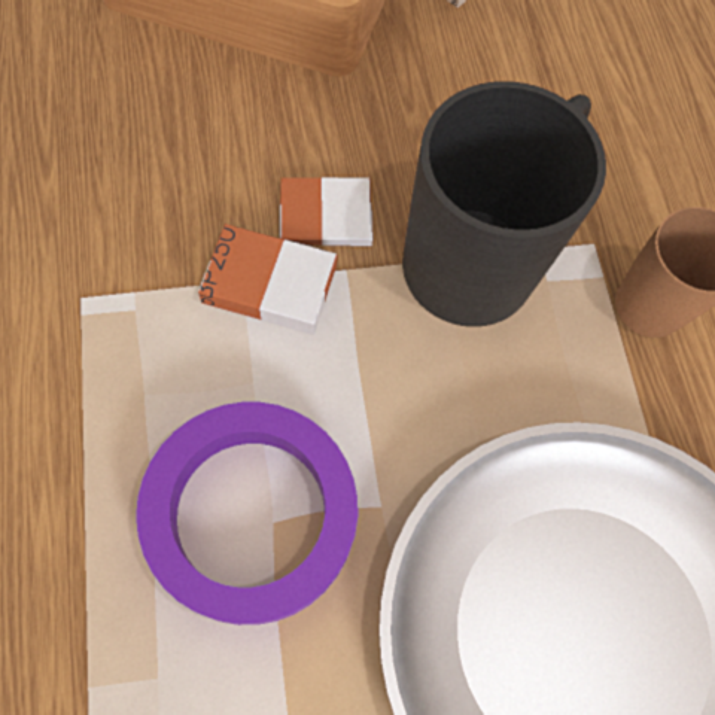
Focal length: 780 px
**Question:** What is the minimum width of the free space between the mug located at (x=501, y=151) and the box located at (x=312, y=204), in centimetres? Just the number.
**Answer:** 1.9

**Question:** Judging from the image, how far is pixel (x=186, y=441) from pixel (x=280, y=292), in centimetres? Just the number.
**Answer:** 9.8

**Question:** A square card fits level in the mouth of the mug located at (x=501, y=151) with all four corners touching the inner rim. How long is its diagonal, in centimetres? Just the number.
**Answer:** 7.8

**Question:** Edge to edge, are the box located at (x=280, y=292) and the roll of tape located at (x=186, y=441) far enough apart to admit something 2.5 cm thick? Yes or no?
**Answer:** yes

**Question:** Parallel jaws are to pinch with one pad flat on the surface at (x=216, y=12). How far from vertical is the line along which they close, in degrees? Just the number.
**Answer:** 90

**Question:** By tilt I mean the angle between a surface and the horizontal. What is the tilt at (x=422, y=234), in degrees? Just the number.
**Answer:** 88

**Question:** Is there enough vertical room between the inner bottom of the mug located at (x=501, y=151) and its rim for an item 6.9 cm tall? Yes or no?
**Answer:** yes

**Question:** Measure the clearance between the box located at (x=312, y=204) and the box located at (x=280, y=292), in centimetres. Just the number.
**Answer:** 0.5

